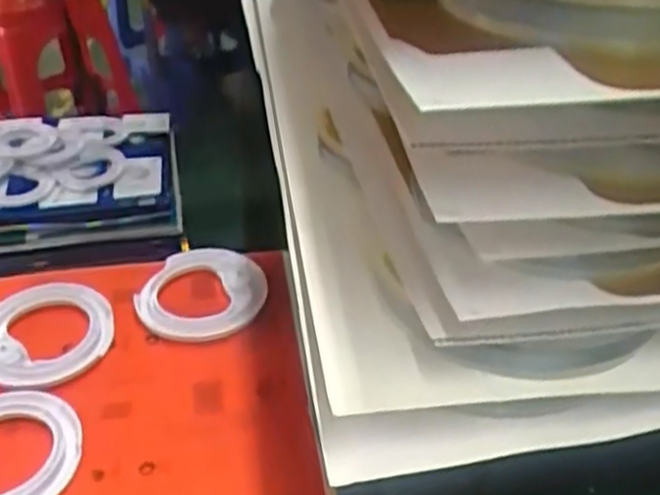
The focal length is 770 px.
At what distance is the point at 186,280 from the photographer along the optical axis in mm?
818

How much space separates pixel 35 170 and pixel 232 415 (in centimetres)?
90.8

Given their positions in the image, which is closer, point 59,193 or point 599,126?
point 599,126

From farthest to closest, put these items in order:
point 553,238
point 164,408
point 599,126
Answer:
point 164,408 > point 553,238 > point 599,126

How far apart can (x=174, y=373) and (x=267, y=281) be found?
134mm

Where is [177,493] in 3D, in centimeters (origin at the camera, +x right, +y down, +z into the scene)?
(-12.6, 20.3, 63.0)

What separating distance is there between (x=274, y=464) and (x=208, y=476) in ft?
0.184

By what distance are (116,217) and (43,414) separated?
0.815 meters

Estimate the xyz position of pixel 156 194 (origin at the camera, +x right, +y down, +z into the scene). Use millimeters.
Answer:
(-326, -99, 1432)

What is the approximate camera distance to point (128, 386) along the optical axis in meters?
0.706

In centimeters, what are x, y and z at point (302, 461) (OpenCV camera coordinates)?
(-2.4, 18.0, 64.6)

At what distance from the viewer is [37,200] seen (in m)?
1.372

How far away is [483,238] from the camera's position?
258 millimetres

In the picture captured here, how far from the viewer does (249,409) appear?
0.679 m

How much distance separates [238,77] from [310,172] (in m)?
1.626

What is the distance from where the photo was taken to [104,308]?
30.10 inches

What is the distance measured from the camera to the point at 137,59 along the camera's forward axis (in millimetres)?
2111

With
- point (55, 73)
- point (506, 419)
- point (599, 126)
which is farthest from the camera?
point (55, 73)

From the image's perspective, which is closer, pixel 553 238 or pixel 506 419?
pixel 553 238

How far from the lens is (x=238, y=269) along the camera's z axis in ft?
2.682

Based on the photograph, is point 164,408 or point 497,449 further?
point 164,408

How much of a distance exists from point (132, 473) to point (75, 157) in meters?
0.962

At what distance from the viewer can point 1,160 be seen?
1430 mm
